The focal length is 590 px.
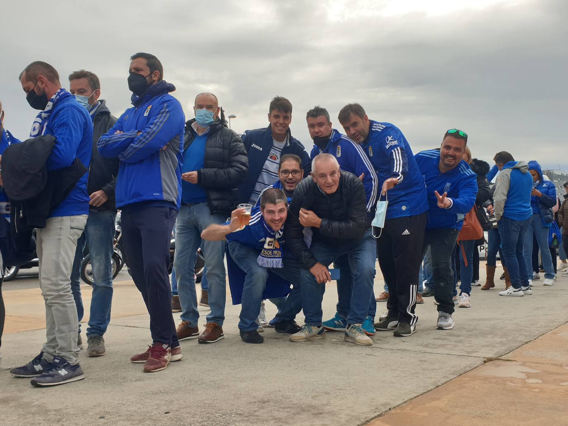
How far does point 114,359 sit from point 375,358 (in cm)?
177

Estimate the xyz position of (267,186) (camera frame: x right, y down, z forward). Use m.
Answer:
(-0.15, -0.24, 5.29)

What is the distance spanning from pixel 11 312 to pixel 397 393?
5009mm

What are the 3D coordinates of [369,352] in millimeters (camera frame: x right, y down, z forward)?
(595, 970, 4121)

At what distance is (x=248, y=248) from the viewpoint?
4.82 metres

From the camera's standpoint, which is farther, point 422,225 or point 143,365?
point 422,225

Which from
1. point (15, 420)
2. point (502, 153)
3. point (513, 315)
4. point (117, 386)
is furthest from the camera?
point (502, 153)

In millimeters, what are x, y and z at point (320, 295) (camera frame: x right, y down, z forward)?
(293, 652, 4688)

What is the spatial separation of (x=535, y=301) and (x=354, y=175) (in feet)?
11.8

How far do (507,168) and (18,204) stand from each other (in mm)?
6345

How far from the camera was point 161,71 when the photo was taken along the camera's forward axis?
13.3 ft

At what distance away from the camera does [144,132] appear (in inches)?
147

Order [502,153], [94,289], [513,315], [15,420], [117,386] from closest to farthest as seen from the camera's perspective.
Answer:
1. [15,420]
2. [117,386]
3. [94,289]
4. [513,315]
5. [502,153]

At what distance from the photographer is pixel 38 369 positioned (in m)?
3.57

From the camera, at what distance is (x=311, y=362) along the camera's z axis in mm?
3820

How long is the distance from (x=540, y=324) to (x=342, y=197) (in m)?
2.14

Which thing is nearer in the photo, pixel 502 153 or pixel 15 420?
pixel 15 420

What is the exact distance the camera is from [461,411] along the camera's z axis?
106 inches

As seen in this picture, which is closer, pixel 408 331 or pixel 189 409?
pixel 189 409

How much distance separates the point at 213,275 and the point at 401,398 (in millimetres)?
2210

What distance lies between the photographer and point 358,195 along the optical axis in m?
4.52

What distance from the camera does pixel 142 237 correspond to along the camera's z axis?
3.81 meters

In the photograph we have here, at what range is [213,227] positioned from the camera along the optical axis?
4387 mm
